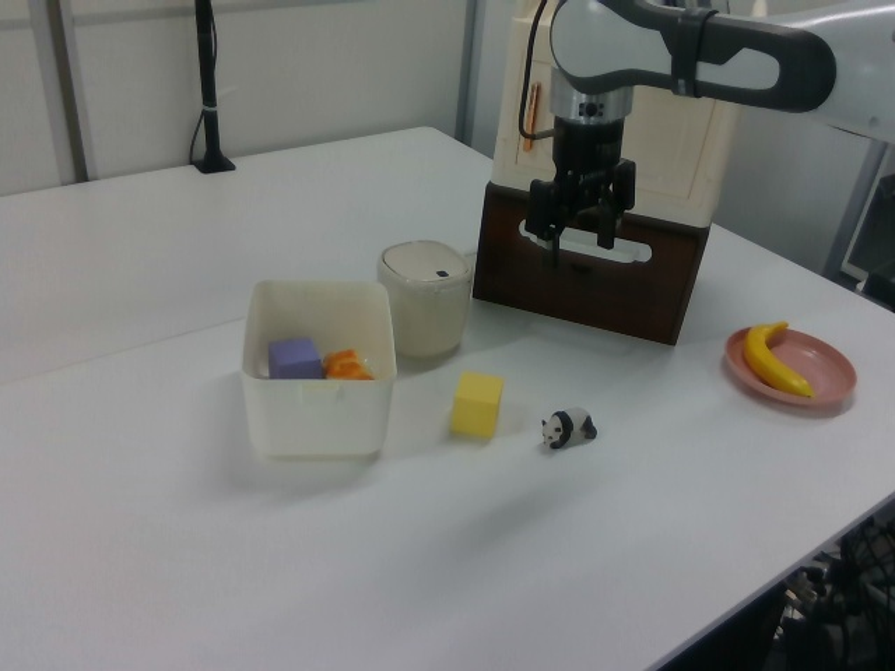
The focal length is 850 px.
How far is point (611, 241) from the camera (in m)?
1.005
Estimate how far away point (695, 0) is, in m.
0.755
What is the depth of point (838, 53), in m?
0.615
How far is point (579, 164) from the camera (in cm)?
90.5
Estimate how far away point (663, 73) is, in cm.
69.4
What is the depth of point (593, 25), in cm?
71.4
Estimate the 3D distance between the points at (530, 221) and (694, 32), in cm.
30.9
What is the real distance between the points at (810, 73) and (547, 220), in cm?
34.5
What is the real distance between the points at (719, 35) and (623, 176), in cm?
32.5
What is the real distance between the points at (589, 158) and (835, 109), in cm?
30.0
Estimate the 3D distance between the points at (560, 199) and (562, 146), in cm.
6.3
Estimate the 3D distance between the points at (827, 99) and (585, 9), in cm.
21.1
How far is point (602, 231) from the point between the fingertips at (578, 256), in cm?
4.8
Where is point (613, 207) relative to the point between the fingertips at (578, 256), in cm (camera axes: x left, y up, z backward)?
-3.6, 5.4, 2.4
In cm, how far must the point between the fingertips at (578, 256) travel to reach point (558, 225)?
7.3
